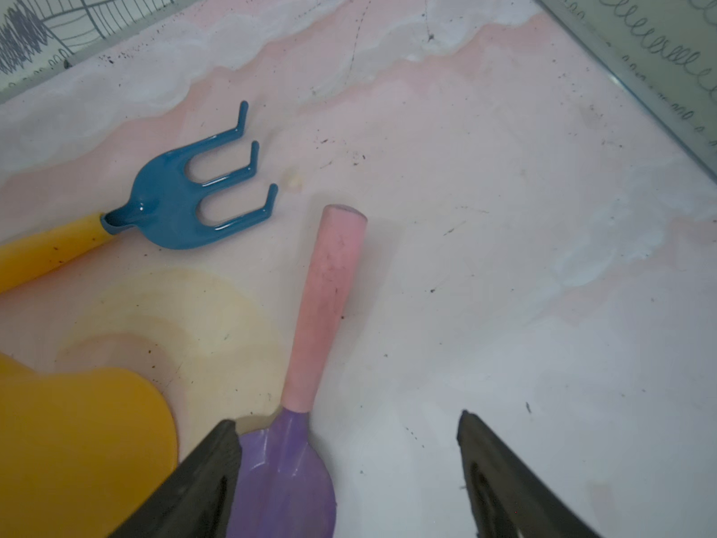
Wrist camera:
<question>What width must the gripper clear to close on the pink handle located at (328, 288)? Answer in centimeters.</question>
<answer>2.3 centimeters</answer>
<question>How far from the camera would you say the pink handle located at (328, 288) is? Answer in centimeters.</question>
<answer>15.5 centimeters</answer>
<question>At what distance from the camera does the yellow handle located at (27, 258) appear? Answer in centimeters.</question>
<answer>18.3 centimeters</answer>
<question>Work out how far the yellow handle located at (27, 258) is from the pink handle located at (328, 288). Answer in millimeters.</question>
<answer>187 millimeters</answer>
